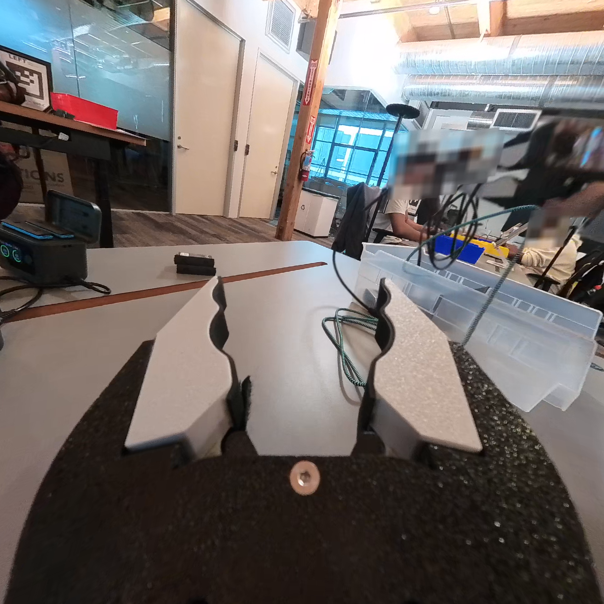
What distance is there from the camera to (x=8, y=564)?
0.104 metres

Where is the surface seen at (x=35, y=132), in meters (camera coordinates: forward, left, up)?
(1.066, 1.121, 0.714)

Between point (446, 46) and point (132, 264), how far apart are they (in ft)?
17.356

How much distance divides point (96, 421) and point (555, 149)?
14.77 inches

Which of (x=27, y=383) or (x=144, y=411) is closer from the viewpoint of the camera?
(x=144, y=411)

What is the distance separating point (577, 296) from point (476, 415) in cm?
349.3

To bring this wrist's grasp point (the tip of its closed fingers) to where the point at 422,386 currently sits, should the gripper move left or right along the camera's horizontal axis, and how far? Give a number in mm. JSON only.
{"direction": "right", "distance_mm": 34}

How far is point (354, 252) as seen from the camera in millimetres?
2112

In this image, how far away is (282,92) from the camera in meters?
4.299

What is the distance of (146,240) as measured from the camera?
2.502m

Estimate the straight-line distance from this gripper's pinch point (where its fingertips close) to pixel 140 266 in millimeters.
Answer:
329

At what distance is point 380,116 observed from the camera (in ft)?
16.372

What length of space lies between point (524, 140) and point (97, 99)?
3.896 m

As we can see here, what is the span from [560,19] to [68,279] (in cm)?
583.7

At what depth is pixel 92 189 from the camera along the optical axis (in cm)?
301.4

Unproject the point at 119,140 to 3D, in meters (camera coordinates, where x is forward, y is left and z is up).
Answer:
(1.182, 0.852, 0.755)

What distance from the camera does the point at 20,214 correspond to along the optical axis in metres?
2.338

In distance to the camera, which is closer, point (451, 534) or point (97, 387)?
point (451, 534)

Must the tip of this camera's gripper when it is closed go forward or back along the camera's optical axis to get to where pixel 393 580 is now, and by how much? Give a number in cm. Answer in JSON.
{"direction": "back", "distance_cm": 11.4}

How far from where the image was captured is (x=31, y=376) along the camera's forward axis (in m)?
0.180

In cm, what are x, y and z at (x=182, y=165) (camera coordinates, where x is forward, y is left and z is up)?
(359.1, 169.2, 192.8)

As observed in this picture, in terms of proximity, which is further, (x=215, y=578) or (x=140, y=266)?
(x=140, y=266)

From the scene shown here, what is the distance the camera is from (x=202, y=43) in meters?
3.147

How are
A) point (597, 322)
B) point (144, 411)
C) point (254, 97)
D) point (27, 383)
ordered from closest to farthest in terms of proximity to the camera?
point (144, 411)
point (27, 383)
point (597, 322)
point (254, 97)

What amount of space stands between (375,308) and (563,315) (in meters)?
0.277

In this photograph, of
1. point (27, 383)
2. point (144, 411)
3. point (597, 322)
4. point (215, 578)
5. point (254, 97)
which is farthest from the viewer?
point (254, 97)

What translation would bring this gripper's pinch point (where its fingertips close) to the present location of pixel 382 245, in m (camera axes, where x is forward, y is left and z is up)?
(0.300, -0.144, 0.086)
